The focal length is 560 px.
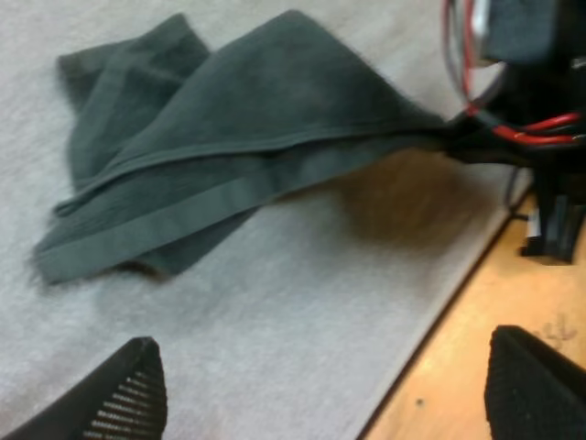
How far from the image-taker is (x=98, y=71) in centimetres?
33.7

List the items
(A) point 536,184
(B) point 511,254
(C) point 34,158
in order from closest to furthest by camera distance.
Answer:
(A) point 536,184
(C) point 34,158
(B) point 511,254

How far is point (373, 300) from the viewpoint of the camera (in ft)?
1.196

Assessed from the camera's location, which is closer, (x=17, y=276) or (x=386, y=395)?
(x=17, y=276)

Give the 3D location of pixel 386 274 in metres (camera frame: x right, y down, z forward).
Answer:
(0.055, 0.030, 0.376)

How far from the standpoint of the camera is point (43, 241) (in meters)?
0.298

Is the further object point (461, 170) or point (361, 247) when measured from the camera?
point (461, 170)

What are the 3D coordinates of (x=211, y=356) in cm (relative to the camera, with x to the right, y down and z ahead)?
(-5.3, 7.0, 31.1)

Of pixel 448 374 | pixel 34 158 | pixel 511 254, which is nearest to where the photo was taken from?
pixel 34 158

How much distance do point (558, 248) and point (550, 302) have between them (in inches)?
7.07

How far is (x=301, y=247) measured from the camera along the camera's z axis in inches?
14.07

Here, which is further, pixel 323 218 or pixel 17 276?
pixel 323 218

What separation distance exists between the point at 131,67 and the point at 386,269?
0.205 meters

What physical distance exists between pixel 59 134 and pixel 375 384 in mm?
240

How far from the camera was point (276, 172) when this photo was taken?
339 millimetres

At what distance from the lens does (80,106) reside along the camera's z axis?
13.08 inches

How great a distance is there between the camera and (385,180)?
1.322 feet

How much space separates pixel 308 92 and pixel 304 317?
138 millimetres

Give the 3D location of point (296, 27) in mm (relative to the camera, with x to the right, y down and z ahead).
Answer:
(-6, -132, 364)

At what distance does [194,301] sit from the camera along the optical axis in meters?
0.319

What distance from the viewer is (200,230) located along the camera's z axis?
12.85 inches

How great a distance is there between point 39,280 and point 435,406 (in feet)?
0.803

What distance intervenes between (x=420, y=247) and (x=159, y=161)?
189 mm
